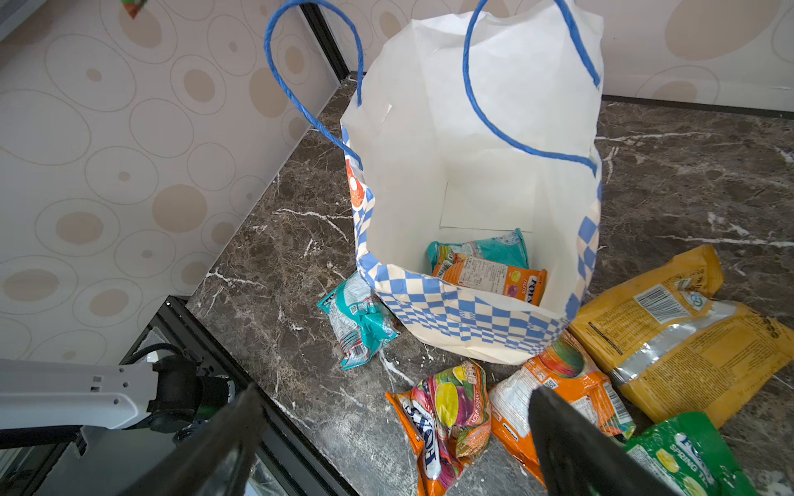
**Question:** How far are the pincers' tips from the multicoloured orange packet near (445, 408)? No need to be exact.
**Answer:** 27 cm

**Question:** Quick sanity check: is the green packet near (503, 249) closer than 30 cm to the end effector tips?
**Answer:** no

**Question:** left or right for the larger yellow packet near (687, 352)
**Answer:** right

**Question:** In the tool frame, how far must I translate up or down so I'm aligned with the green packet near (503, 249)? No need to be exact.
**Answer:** down: 11 cm

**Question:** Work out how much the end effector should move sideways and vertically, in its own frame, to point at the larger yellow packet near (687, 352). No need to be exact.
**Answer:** right: 32 cm / down: 14 cm

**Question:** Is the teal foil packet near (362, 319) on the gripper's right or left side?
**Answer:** left

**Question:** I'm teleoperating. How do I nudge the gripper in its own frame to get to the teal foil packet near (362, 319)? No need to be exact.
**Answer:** left: 5 cm / down: 19 cm / forward: 27 cm

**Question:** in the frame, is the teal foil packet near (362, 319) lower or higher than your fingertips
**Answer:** higher

